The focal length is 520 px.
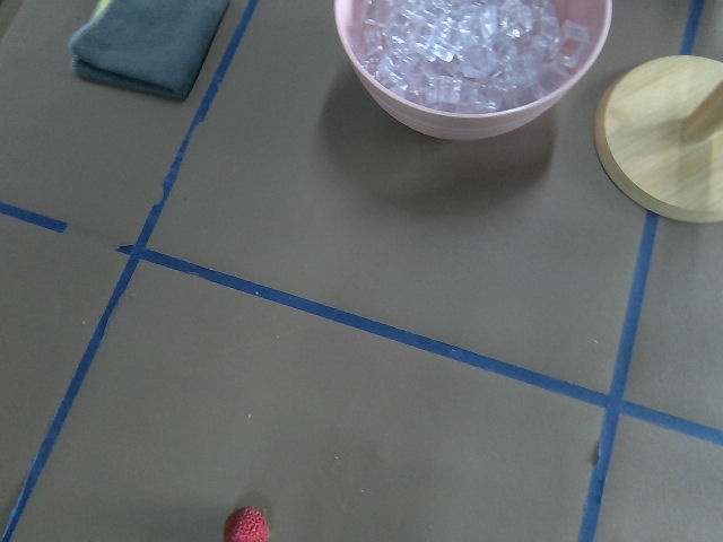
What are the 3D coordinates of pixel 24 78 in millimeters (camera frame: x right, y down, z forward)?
(-328, -185, 504)

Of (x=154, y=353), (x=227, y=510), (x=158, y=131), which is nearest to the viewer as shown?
(x=227, y=510)

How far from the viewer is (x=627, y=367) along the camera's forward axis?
15.42 inches

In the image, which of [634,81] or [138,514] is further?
[634,81]

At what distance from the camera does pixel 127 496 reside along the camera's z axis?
15.35 inches

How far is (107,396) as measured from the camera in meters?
0.412

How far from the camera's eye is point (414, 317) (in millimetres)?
413

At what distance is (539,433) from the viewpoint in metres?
0.383

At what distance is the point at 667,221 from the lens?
0.421 m

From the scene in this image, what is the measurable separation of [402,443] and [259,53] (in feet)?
1.217

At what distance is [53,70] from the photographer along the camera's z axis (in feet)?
1.653

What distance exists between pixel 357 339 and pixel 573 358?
16.5 cm

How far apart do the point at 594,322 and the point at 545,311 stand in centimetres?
3.8

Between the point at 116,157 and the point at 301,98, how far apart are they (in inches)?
6.87

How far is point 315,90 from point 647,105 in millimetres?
285

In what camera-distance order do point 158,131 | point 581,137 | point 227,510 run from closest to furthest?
1. point 227,510
2. point 581,137
3. point 158,131

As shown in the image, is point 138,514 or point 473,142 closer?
point 138,514

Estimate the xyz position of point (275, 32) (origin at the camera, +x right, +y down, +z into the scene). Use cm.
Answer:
(-8.4, -22.6, 49.7)

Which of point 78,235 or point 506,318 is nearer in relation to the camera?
point 506,318

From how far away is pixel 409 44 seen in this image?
16.29 inches

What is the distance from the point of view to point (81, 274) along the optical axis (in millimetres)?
442

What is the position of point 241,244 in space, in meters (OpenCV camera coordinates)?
(-0.103, -0.021, 0.440)
